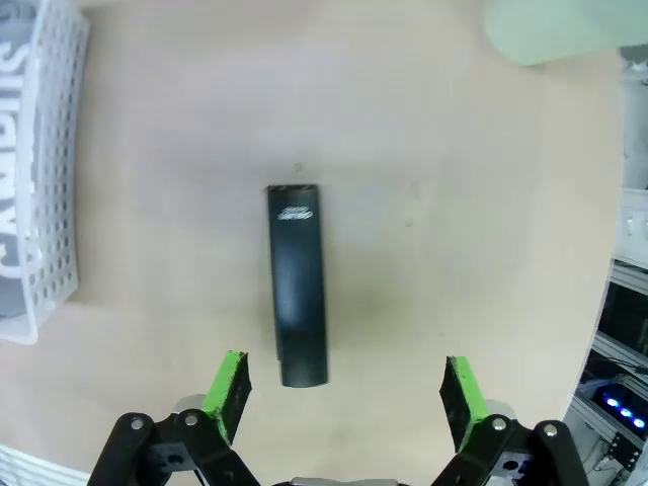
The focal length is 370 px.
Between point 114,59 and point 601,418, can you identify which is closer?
point 114,59

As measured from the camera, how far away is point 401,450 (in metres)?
0.279

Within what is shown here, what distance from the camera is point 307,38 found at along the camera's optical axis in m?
0.206

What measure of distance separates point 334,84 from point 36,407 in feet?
1.195

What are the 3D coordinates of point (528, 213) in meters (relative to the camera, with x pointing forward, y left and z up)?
(0.247, -0.154, 0.029)

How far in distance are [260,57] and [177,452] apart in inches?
8.44

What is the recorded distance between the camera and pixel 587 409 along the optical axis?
3.635ft

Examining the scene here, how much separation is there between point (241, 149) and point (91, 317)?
0.161 meters

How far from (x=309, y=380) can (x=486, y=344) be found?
0.153 m

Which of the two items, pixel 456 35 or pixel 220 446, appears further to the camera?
pixel 456 35

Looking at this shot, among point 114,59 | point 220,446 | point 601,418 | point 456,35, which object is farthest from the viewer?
point 601,418

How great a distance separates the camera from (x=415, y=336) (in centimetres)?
25.4

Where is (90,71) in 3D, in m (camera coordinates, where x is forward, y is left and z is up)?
(0.190, 0.159, 0.122)

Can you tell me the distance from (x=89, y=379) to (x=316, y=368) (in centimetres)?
18.8

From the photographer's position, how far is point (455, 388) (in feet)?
0.391

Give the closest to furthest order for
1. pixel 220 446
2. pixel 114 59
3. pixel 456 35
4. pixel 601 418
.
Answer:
pixel 220 446 → pixel 114 59 → pixel 456 35 → pixel 601 418

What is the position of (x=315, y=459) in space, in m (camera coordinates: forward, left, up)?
(0.271, 0.008, -0.173)

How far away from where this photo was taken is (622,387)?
1012 mm

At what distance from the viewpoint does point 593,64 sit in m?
0.230

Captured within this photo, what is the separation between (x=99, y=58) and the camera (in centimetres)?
18.9

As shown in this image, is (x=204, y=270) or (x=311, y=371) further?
(x=204, y=270)

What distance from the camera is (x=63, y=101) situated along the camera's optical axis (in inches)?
6.84

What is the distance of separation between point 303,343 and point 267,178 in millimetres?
101
